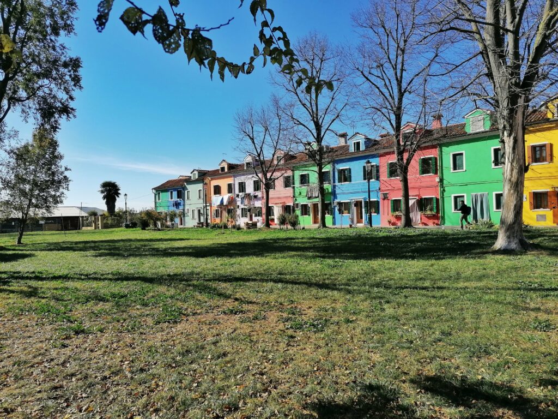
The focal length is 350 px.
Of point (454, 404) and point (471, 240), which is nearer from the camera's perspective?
point (454, 404)

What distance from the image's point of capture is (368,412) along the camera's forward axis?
9.32 feet

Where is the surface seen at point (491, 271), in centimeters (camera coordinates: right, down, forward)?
(504, 148, 841)

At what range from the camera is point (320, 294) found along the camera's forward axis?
6984mm

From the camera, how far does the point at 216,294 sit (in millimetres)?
7320

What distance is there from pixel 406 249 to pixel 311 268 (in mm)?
4767

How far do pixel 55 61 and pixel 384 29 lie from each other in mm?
18340

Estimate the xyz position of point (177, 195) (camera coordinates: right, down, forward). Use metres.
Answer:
(-15.50, -2.13, 54.28)

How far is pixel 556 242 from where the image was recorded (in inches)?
465

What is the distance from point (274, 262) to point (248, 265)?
99 cm

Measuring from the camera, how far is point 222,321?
18.0 ft

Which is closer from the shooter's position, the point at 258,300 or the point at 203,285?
the point at 258,300

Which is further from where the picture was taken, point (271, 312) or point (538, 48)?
point (538, 48)

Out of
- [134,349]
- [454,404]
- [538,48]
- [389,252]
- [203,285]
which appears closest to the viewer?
[454,404]

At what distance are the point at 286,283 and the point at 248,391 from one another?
4.94 meters

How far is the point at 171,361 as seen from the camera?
397cm

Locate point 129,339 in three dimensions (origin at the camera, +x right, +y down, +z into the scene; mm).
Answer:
(-2013, 1748, 4781)

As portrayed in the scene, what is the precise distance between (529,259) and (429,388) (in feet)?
26.8

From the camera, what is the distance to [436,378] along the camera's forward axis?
334 centimetres

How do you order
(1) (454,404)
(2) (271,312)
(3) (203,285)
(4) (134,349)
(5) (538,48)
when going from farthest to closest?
1. (5) (538,48)
2. (3) (203,285)
3. (2) (271,312)
4. (4) (134,349)
5. (1) (454,404)

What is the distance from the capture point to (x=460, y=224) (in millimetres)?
26953

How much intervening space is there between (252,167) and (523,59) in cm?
3369

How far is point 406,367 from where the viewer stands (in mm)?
3604
